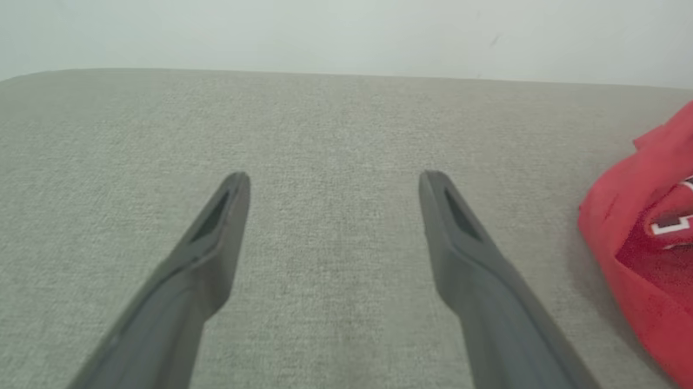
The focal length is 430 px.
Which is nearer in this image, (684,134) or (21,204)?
(684,134)

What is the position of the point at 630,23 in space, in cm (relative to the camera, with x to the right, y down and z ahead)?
(40.2, -24.3, 58.1)

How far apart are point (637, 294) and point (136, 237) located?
0.804 feet

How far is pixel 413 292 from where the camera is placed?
0.675ft

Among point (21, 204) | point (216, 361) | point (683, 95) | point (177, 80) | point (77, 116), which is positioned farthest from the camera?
point (683, 95)

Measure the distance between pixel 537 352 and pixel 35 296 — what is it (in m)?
0.218

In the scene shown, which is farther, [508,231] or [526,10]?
[526,10]

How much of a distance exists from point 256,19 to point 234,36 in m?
0.039

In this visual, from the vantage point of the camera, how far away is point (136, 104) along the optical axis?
336mm

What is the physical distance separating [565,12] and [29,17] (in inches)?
28.54

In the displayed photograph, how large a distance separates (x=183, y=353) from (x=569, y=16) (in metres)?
0.663

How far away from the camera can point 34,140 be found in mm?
289

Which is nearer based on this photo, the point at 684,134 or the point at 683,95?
the point at 684,134

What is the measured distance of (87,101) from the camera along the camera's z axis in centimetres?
34.0

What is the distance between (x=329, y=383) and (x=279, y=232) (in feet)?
0.275

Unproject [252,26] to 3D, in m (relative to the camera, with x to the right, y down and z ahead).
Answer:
(-0.126, -0.228, 0.548)

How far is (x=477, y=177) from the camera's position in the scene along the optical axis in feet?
0.909

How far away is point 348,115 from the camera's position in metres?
0.334

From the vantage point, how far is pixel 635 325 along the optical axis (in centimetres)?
19.3

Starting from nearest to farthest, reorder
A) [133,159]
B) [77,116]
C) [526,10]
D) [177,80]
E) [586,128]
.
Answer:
1. [133,159]
2. [77,116]
3. [586,128]
4. [177,80]
5. [526,10]

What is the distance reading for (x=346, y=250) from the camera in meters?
0.222

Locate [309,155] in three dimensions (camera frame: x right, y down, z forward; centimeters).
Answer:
(-2.5, -2.7, 28.3)

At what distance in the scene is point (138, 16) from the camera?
52.9 cm
